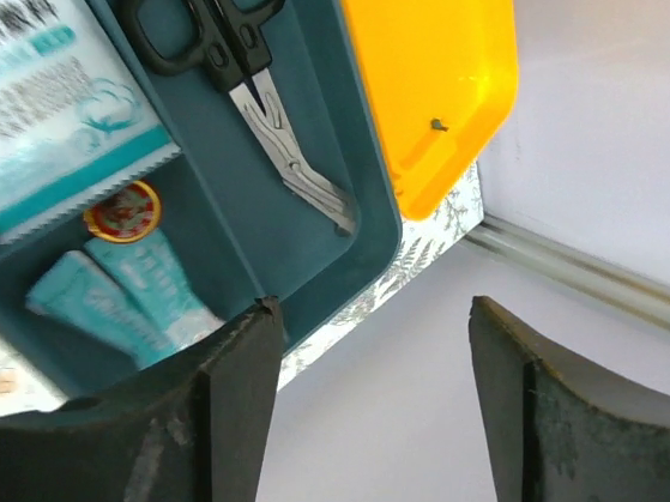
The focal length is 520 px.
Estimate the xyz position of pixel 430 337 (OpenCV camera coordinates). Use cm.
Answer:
(8.7, 7.8, 46.5)

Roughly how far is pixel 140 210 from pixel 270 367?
9.0 centimetres

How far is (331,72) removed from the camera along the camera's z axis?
0.709ft

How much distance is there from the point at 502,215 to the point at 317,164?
1.104ft

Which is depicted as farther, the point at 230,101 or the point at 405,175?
the point at 405,175

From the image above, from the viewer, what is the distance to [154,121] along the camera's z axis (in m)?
0.17

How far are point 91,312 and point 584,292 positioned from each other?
1.330 ft

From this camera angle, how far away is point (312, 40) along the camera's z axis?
211mm

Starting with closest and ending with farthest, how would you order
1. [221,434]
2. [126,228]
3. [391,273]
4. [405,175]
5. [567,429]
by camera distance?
[567,429]
[221,434]
[126,228]
[405,175]
[391,273]

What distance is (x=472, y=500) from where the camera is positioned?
0.35 m

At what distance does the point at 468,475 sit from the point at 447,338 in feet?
0.41

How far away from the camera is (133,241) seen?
0.639 feet

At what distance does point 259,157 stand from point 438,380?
0.28 metres

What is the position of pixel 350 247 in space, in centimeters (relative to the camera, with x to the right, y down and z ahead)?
(0.9, -0.2, 27.4)

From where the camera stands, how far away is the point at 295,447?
41.9cm

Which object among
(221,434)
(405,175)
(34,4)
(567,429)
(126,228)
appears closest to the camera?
(567,429)

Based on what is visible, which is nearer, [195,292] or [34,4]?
[34,4]

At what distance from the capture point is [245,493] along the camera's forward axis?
11.1 cm

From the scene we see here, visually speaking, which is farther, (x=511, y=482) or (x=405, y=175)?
(x=405, y=175)

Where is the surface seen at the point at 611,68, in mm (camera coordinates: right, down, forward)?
(192, -126, 341)

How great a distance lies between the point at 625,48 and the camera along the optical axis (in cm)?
32.5

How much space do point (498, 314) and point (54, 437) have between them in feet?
0.32

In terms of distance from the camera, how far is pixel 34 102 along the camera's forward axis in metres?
0.15
